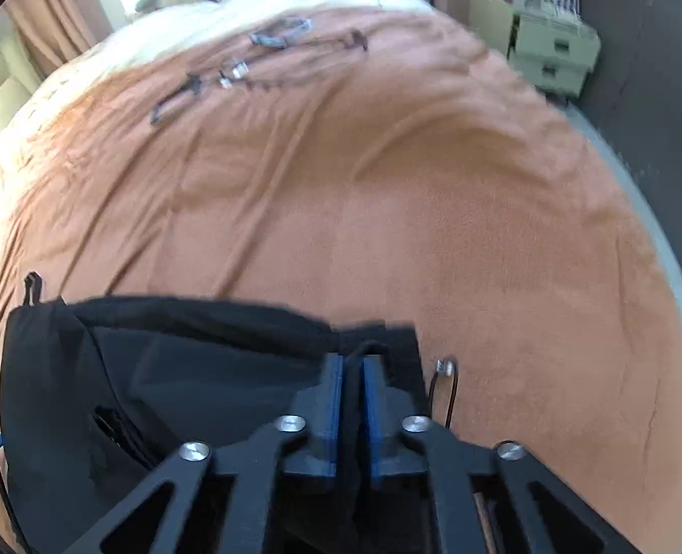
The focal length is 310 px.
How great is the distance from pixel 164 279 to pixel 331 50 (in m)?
0.429

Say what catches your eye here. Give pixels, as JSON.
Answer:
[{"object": "blanket", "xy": [456, 220]}, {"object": "pants", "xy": [177, 372]}]

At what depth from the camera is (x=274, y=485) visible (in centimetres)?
6.0

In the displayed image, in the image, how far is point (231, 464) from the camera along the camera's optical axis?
0.067m

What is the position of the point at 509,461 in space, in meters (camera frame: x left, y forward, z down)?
(-0.040, 0.062, 0.044)

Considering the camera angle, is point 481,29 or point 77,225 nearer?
point 77,225

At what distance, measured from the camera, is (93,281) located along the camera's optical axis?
0.318 metres

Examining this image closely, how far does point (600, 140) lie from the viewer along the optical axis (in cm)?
101.6

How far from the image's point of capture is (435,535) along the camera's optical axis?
0.150 feet

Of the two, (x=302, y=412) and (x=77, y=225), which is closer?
(x=302, y=412)

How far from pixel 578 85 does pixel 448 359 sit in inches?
60.03

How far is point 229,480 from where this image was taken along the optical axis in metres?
0.064

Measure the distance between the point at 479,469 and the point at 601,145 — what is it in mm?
1554

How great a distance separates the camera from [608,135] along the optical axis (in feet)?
3.187

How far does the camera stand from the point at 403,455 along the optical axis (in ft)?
0.243

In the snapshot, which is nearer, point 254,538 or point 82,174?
point 254,538

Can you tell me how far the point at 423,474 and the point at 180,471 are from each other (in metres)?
0.058

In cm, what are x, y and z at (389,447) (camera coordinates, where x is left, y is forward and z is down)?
(-1.2, 7.6, 4.4)
